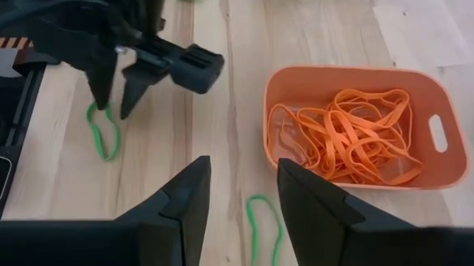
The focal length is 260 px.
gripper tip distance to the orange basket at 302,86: 16.9 cm
